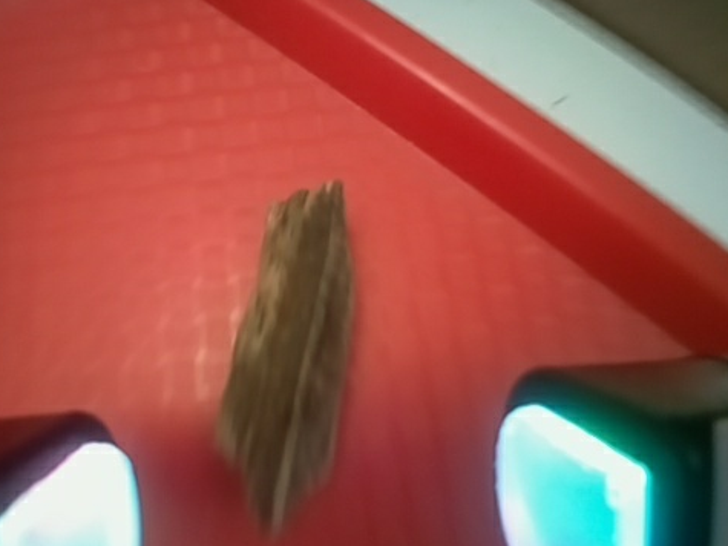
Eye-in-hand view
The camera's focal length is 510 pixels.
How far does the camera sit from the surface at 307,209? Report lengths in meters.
0.110
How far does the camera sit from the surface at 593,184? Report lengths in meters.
0.108
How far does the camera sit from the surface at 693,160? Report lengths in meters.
0.139
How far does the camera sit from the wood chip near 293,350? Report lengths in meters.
0.102
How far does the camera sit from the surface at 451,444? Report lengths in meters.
0.111
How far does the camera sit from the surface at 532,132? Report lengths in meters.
0.110
